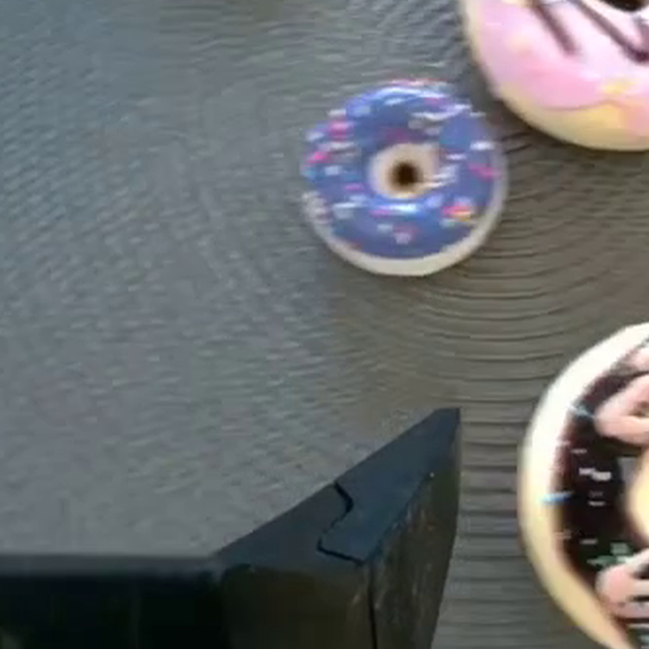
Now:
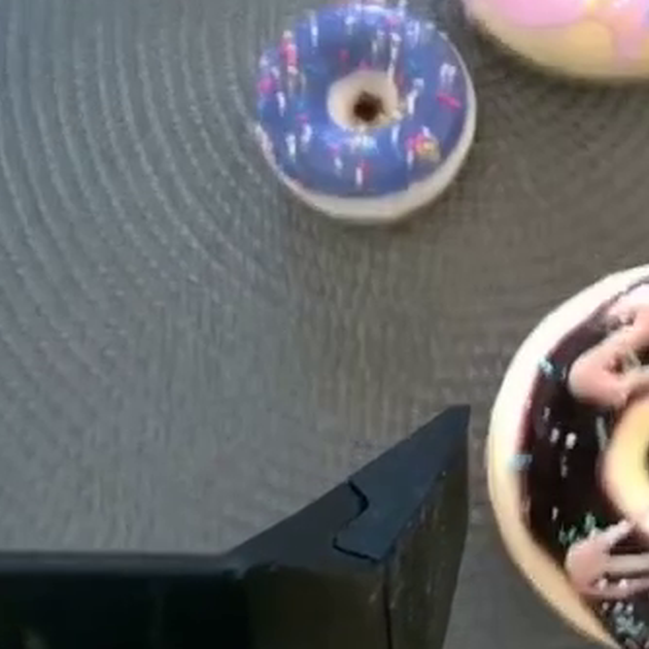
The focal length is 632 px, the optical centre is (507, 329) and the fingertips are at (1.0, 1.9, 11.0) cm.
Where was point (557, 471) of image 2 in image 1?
[585, 504]
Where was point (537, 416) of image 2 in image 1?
[567, 456]
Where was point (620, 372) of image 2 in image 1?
[643, 415]
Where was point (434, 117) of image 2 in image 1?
[467, 186]
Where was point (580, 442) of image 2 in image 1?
[609, 479]
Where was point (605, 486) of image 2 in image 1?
[631, 517]
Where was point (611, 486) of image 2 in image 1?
[636, 517]
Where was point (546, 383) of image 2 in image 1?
[576, 426]
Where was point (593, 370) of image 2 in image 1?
[618, 413]
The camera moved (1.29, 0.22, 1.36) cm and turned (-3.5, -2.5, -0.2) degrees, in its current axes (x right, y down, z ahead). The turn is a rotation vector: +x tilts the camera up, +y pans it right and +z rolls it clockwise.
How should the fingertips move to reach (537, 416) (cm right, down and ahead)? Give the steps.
Match in image 1: (567, 456)
Lens distortion: small
Corrected for the turn = (567, 456) rotated by (3.5, 2.5, 0.2) degrees = (594, 417)
Shift in x = 594 - 537 = 57 px
Pixels from centre = 594 - 507 = 87 px
Depth = (focal length * move right - pixels from centre * move ahead) / shift = (632 * 1.29 - 87 * 1.36) / 57 = (815.28 - 118.32) / 57 = 696.96 / 57 = 12.2 cm
Right of the camera = (x - centre x) * depth / focal length = (537 - 507) * 12.2 / 632 = 0.6 cm
Down from the camera = (y - centre y) * depth / focal length = (416 - 329) * 12.2 / 632 = 1.7 cm
Offset = (right, down, depth) - fingertips = (0.6, 1.7, 12.2) - (1.0, 1.9, 11.0) = (-0.4, -0.2, 1.2) cm
Would the fingertips close on that exact spot? maybe
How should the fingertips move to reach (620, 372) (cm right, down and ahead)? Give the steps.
Match in image 1: (643, 415)
Lens distortion: small
Corrected for the turn = (643, 415) rotated by (3.5, 2.5, 0.2) degrees = (671, 377)
Shift in x = 671 - 620 = 51 px
Pixels from centre = 671 - 507 = 164 px
Depth = (focal length * move right - pixels from centre * move ahead) / shift = (632 * 1.29 - 164 * 1.36) / 51 = (815.28 - 223.04) / 51 = 592.24 / 51 = 11.6 cm
Right of the camera = (x - centre x) * depth / focal length = (620 - 507) * 11.6 / 632 = 2.1 cm
Down from the camera = (y - centre y) * depth / focal length = (372 - 329) * 11.6 / 632 = 0.8 cm
Offset = (right, down, depth) - fingertips = (2.1, 0.8, 11.6) - (1.0, 1.9, 11.0) = (1.1, -1.1, 0.6) cm
Would the fingertips close on that exact spot? maybe
